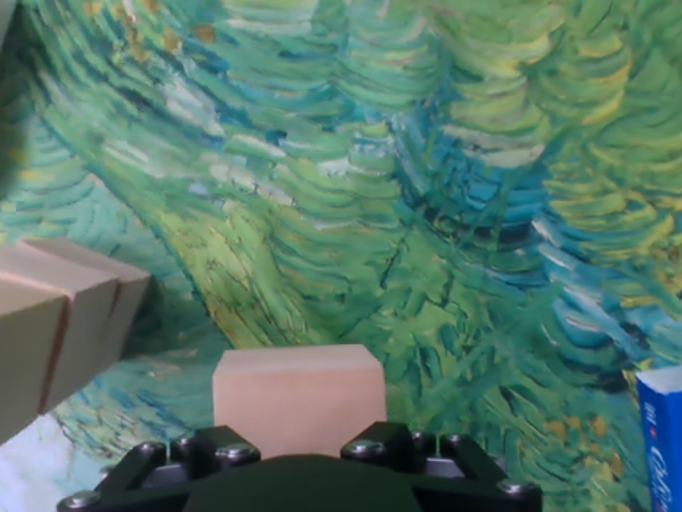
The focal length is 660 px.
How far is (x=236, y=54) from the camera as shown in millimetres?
396

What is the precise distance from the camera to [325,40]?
396mm

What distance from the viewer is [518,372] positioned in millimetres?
407

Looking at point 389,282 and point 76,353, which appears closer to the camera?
point 76,353

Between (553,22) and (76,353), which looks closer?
(76,353)

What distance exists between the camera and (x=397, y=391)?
40.7 centimetres

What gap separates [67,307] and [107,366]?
100 millimetres

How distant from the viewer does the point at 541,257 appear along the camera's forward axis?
0.405 metres

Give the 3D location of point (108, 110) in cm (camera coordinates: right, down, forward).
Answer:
(-14.2, -8.9, 39.7)

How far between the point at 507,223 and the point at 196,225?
0.190 m

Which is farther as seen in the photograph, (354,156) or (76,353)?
(354,156)

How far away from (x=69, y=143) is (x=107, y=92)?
0.128ft

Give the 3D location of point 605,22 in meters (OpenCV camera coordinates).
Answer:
(0.156, -0.138, 0.398)

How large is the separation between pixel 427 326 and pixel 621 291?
4.63 inches

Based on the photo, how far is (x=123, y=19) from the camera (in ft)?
1.294

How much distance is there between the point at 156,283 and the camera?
403 millimetres

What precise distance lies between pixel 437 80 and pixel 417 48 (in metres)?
0.023

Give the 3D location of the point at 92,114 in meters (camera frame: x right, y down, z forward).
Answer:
(-0.152, -0.087, 0.397)

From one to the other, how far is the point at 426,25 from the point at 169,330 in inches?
9.51

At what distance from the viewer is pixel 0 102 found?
39.5 cm

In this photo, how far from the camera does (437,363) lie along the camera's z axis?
40.7 cm
